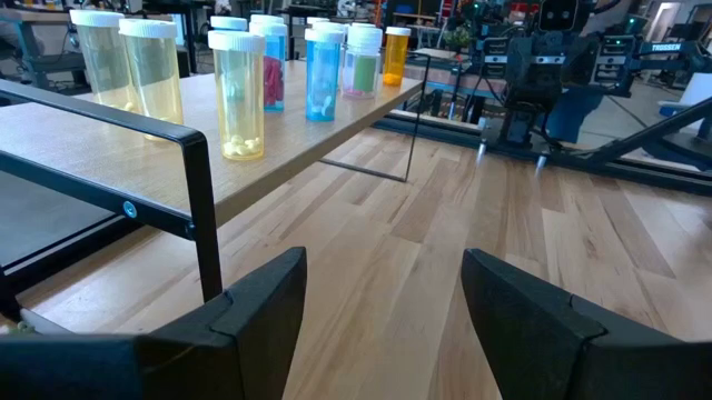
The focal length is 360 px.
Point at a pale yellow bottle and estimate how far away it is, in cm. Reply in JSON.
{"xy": [238, 46], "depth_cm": 16.4}
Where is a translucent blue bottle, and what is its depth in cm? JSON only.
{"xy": [325, 40], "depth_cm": 24.6}
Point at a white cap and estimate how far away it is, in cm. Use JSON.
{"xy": [141, 28], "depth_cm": 17.7}
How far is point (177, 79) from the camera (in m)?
0.21
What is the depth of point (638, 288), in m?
0.37
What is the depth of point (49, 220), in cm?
35.9
